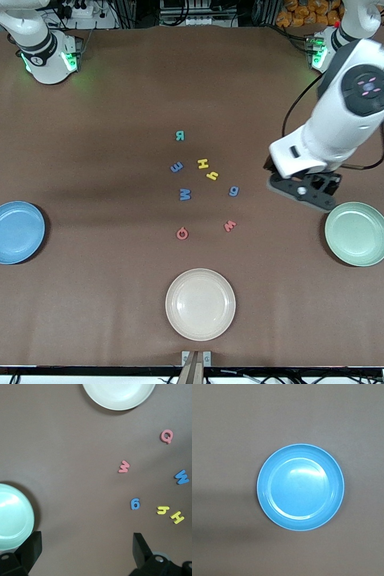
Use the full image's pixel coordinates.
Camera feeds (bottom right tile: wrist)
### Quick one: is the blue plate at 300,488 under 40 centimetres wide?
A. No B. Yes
B

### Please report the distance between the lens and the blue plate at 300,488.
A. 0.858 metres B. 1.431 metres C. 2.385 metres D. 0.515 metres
D

